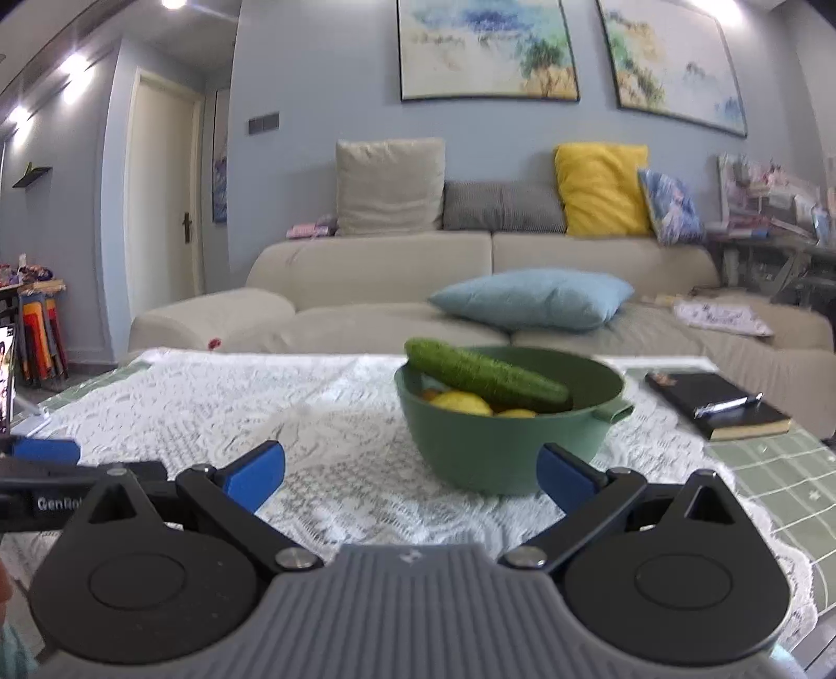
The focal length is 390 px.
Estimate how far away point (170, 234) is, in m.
2.550
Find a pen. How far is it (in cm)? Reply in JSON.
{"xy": [720, 406], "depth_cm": 35.4}
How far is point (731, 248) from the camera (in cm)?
121.6
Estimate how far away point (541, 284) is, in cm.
85.0
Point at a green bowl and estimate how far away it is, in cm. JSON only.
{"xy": [502, 449], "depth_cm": 25.2}
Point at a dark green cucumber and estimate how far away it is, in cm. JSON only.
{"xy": [486, 375], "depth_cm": 33.7}
